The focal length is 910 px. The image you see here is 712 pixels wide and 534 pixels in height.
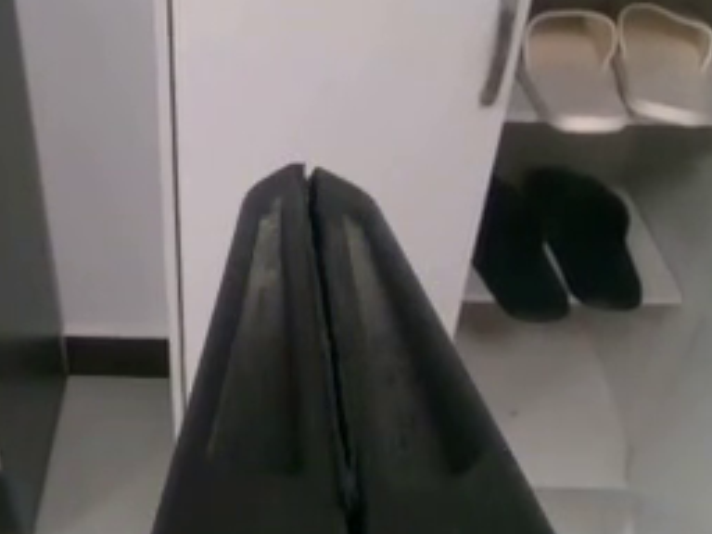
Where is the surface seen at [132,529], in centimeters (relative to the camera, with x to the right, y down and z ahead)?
(-25.6, 29.9, 101.5)

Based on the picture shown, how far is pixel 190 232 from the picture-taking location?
714 millimetres

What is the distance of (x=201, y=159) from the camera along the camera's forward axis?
0.674m

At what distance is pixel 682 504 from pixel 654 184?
1.036ft

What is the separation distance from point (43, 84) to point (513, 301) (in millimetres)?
517

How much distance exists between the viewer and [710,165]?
854 millimetres

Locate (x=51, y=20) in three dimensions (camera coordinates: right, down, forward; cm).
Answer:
(-30.3, -24.5, 86.3)

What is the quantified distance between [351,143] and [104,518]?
585mm

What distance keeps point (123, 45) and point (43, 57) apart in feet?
0.277

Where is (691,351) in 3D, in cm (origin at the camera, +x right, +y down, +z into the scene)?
(30.5, 7.8, 88.8)

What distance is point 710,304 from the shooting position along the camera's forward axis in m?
0.855

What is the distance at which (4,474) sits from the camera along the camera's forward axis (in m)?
0.902

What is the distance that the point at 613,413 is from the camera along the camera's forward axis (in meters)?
1.050

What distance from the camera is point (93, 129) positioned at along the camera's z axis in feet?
3.105

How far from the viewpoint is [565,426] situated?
1032 millimetres

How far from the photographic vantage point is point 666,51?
32.05 inches

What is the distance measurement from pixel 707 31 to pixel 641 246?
22.8 cm
